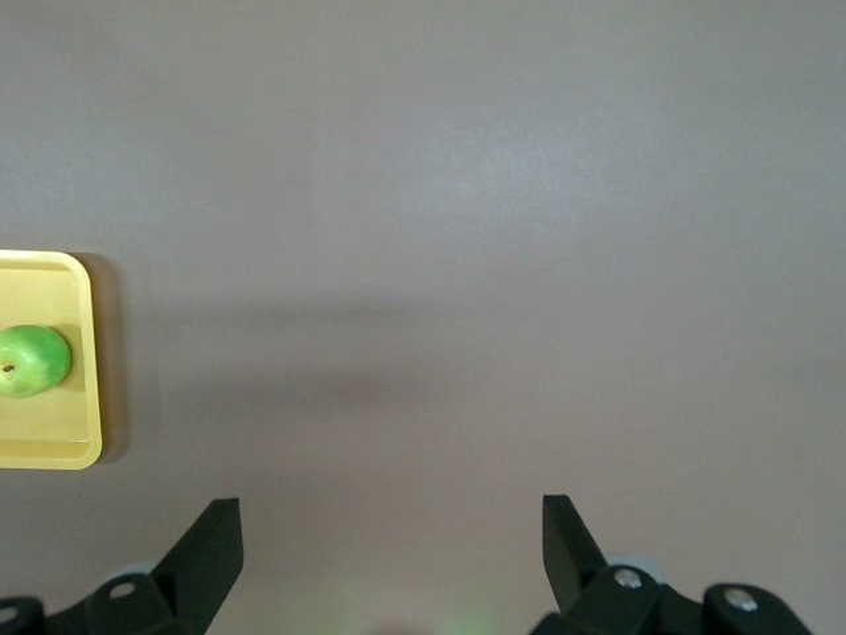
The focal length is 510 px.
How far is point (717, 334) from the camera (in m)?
0.616
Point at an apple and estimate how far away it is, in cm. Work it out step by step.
Location: (33, 351)
Endpoints: (35, 326), (35, 394)
Apparent size = 394 − 326 = 68 px
Actual size ≈ 7.7 cm
Depth = focal length × actual size / apparent size = 510 × 7.7 / 68 = 57.8 cm
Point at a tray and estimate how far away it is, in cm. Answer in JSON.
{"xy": [50, 430], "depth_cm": 63.4}
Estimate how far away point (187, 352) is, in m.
0.620
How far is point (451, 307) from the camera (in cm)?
61.1
